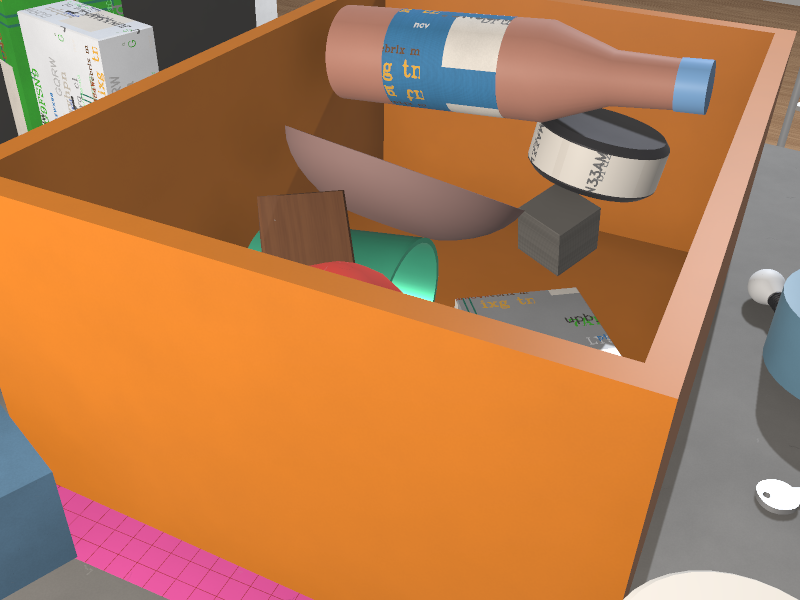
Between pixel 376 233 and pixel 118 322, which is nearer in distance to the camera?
pixel 118 322

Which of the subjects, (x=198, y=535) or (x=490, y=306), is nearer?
(x=198, y=535)

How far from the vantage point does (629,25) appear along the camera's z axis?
0.57 meters

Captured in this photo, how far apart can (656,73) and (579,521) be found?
0.937 feet

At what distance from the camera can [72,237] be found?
1.063 feet

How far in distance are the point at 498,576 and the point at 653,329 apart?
0.929ft

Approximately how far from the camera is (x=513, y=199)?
67.8cm

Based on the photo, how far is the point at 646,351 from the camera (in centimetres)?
53.2

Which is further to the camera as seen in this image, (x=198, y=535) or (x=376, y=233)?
(x=376, y=233)

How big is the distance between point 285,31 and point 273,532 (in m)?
0.31

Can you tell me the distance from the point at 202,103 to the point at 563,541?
1.029 feet

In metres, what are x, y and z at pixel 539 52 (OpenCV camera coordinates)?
(0.079, -0.141, 0.480)

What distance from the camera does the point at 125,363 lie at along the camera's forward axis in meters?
0.35

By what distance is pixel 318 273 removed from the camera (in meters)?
0.29

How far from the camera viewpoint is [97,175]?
16.24 inches

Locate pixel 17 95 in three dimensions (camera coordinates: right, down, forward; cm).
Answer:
(-28.0, -15.0, 61.8)

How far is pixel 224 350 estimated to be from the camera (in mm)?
318

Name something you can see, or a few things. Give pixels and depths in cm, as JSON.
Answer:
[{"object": "bowl", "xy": [397, 192], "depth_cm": 43.9}, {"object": "bottle", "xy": [501, 66], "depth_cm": 48.9}]
